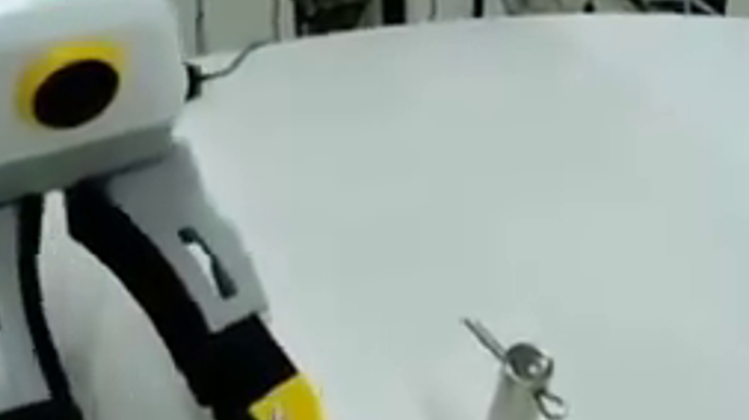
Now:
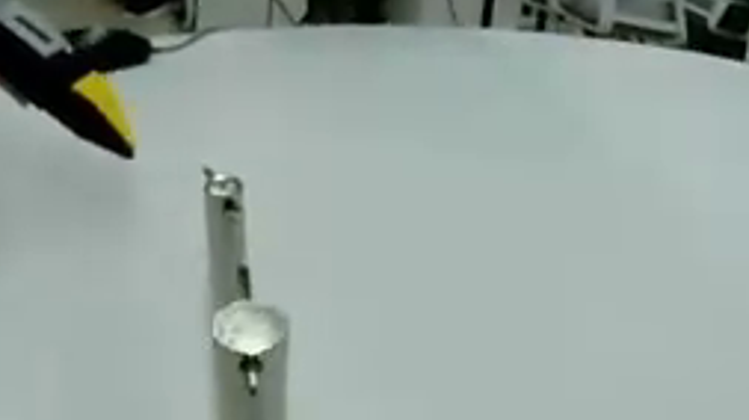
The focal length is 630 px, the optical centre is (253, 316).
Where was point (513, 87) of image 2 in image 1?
[614, 90]
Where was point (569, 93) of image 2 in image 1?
[667, 91]
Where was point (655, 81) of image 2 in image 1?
[728, 62]
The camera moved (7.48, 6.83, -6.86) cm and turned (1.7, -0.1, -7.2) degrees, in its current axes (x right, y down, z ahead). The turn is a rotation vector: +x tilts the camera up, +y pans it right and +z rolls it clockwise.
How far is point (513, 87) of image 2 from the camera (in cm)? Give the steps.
Match in image 1: (614, 90)
Lens distortion: too large to triangulate
Depth by eye ≈ 46.9 cm
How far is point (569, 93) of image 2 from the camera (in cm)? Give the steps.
Match in image 1: (667, 91)
Lens distortion: too large to triangulate
Depth by eye ≈ 46.5 cm
